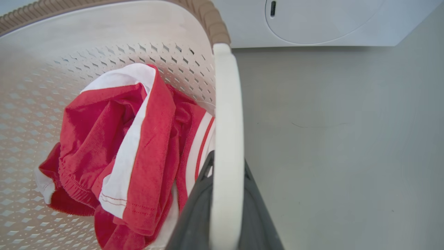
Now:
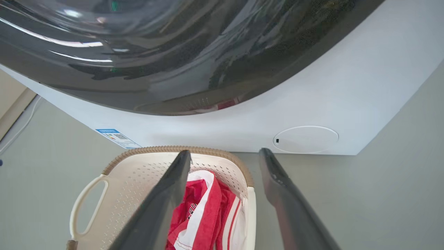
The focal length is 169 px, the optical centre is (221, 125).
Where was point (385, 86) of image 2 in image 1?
out of view
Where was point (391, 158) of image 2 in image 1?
out of view
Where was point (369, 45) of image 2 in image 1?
out of view
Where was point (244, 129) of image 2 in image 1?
out of view
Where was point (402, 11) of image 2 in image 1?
out of view
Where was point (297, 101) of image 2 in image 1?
out of view
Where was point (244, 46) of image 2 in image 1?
out of view
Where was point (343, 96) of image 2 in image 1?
out of view
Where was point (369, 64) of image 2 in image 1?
out of view
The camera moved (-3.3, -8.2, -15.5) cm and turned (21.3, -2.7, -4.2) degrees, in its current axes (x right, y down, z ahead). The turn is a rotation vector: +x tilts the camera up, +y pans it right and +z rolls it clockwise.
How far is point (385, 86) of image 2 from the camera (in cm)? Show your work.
Match in image 1: out of view, so can't triangulate
Depth by eye ≈ 16.8 cm
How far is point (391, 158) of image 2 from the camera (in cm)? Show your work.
Match in image 1: out of view, so can't triangulate
Depth by eye ≈ 34.2 cm
